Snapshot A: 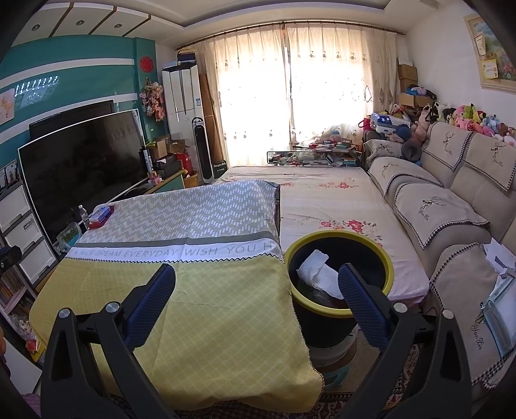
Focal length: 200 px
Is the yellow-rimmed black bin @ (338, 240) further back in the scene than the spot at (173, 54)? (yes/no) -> No
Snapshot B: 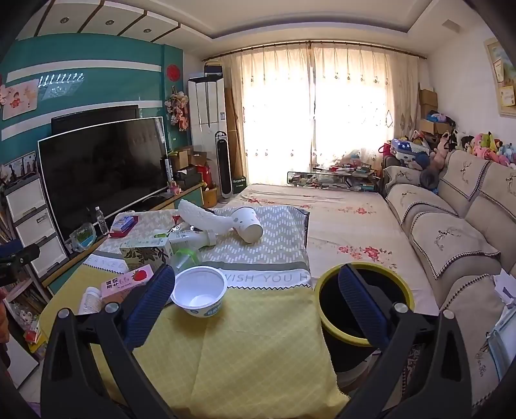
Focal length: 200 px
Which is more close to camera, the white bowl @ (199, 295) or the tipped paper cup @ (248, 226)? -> white bowl
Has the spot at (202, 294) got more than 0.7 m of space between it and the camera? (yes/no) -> No
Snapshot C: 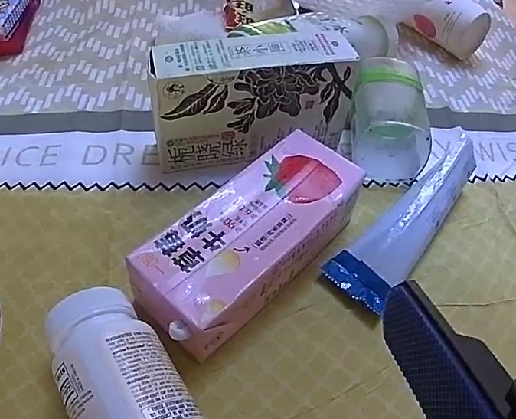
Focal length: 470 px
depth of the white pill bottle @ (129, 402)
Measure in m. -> 0.16
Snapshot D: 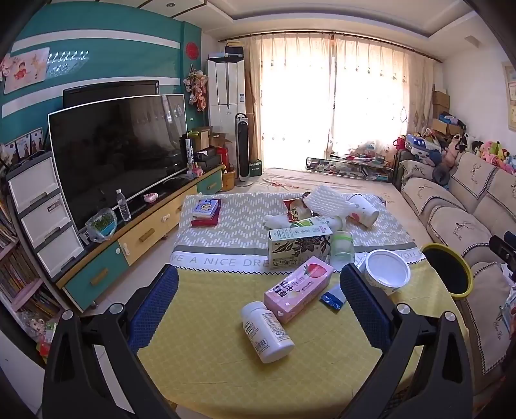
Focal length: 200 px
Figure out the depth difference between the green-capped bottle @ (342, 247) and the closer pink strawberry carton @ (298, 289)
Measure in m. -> 0.07
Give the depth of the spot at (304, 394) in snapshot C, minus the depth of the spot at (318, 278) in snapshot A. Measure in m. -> -0.16
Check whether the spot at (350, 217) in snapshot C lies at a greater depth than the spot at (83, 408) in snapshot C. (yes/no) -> Yes
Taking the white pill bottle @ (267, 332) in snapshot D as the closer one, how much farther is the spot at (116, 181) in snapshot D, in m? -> 1.13
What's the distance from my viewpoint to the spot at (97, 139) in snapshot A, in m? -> 1.41
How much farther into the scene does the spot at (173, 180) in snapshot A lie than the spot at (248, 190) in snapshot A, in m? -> 1.67
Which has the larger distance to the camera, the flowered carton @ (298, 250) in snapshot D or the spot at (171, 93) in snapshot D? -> spot at (171, 93) in snapshot D
